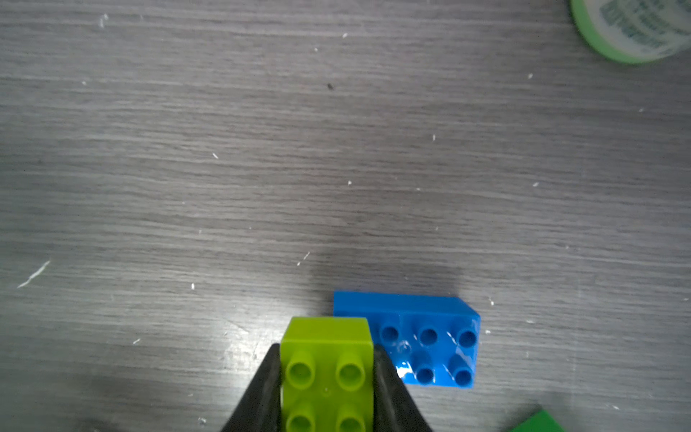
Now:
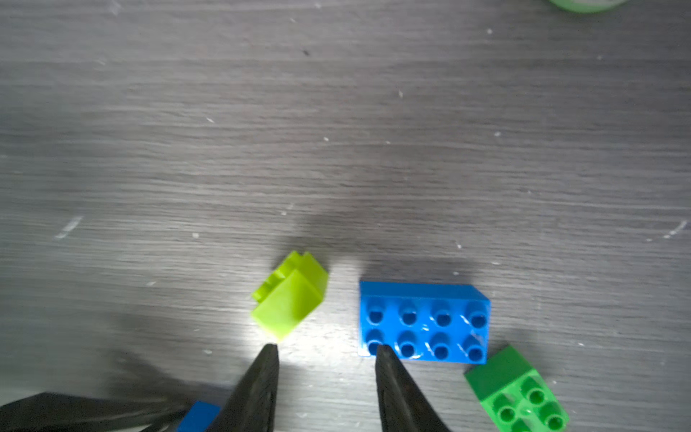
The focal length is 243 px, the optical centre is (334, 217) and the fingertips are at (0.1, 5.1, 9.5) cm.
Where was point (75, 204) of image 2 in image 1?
[44, 247]
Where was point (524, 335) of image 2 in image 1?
[559, 398]
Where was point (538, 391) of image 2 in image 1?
out of view
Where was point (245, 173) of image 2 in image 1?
[255, 217]
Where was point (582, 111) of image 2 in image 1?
[623, 164]
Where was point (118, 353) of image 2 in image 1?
[92, 422]
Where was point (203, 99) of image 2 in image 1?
[207, 131]
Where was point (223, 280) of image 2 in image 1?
[224, 338]
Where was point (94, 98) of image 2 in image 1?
[72, 124]
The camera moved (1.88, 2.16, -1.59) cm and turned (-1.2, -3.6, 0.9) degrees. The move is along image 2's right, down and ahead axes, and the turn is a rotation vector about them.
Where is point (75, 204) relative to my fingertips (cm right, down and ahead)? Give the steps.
Same point in image 1: (44, 247)
Lens distortion: small
With the camera's turn undone = (44, 247) rotated by (1.2, 3.6, -0.9) degrees = (80, 244)
Parallax in y = 244 - 204 = 40 px
Pixels from centre = 244 - 217 = 27 px
Depth = (focal length · move down - pixels from centre · move ahead) / parallax = (243 · 2.16 - 27 · (-1.59)) / 40 = (524.88 - (-42.93)) / 40 = 567.81 / 40 = 14.2 cm
Right of the camera = (x - centre x) · depth / focal length = (75 - 334) · 14.2 / 243 = -15.1 cm
Down from the camera = (y - centre y) · depth / focal length = (204 - 217) · 14.2 / 243 = -0.8 cm
Offset = (right, down, depth) - fingertips = (-15.1, -0.8, 14.2) - (0.1, 5.1, 9.5) = (-15.2, -5.9, 4.7) cm
Between the fingers? no
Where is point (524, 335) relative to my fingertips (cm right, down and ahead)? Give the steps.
Same point in image 1: (559, 398)
Lens distortion: small
With the camera's turn undone = (559, 398) rotated by (1.2, 3.6, -0.9) degrees = (588, 398)
Parallax in x = 588 - 524 = 64 px
Pixels from centre = 588 - 334 = 254 px
Depth = (focal length · move right - pixels from centre · move ahead) / parallax = (243 · 1.88 - 254 · (-1.59)) / 64 = (456.84 - (-403.86)) / 64 = 860.7 / 64 = 13.4 cm
Right of the camera ≈ 10.6 cm
Down from the camera ≈ 6.1 cm
Offset = (right, down, depth) - fingertips = (10.6, 6.1, 13.4) - (0.1, 5.1, 9.5) = (10.5, 1.0, 3.9) cm
Between the fingers? no
